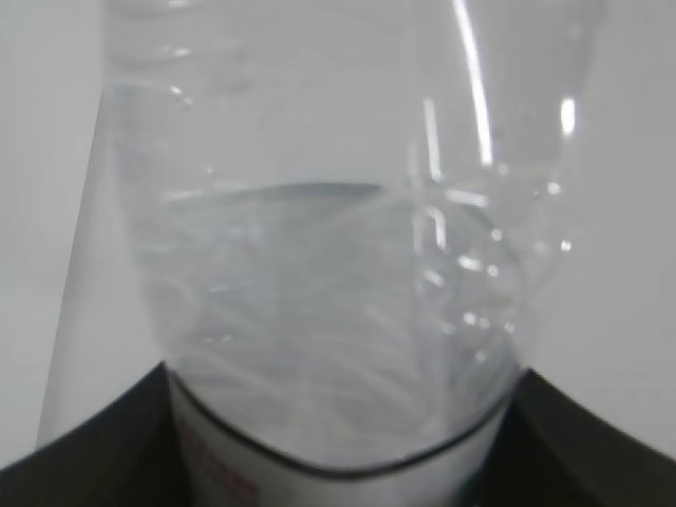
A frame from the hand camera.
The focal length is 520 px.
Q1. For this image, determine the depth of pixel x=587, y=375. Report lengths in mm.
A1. 258 millimetres from the camera.

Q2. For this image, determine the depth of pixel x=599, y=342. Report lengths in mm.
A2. 263 millimetres from the camera.

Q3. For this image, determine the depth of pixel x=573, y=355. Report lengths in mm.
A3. 262 millimetres from the camera.

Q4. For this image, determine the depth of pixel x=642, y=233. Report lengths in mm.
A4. 276 millimetres from the camera.

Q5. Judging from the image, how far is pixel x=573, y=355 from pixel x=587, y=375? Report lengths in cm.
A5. I get 1.1 centimetres.

